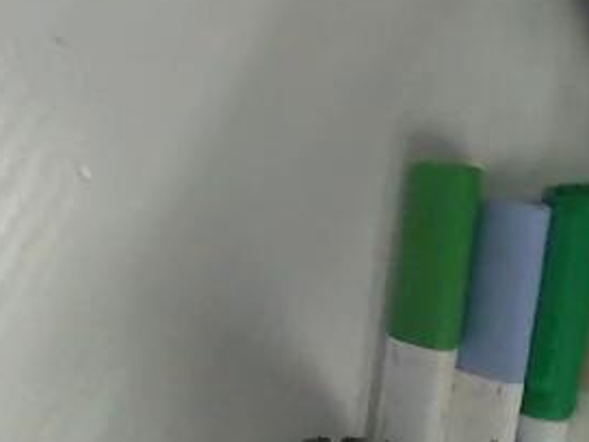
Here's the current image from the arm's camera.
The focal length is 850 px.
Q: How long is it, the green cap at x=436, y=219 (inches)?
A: 1.2 inches
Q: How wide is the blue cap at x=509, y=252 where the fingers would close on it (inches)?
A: 0.4 inches
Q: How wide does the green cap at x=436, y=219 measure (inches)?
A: 0.4 inches
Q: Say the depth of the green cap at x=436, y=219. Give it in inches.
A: 5.3 inches
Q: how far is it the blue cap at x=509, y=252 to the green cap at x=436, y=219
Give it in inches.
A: 0.6 inches
